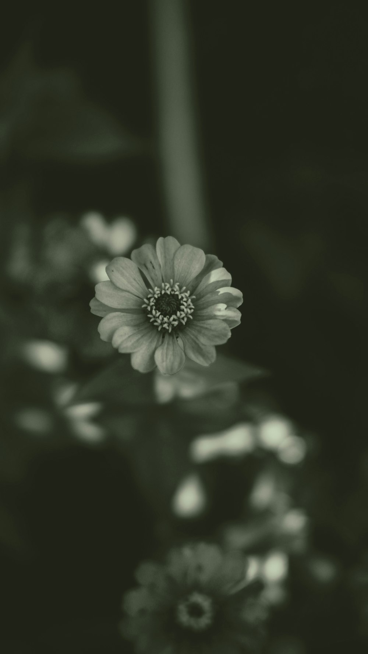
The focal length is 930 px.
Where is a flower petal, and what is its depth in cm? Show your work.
Location: (117, 323)
Endpoints: (98, 329), (143, 315)
Size in the image = √((143 − 98)² + (329 − 315)²) = 47 px
True size ≈ 1.9 cm
Depth = focal length × true size / size in the image = 930 × 1.9 / 47 = 37.6 cm
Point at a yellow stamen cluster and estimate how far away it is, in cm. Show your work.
Location: (169, 306)
Endpoints: (142, 307), (192, 303)
Size in the image = √((192 − 142)² + (307 − 303)²) = 50 px
True size ≈ 2.0 cm
Depth = focal length × true size / size in the image = 930 × 2.0 / 50 = 37.2 cm
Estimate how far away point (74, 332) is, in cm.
42.7
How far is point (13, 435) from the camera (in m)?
0.483
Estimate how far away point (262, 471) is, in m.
0.493
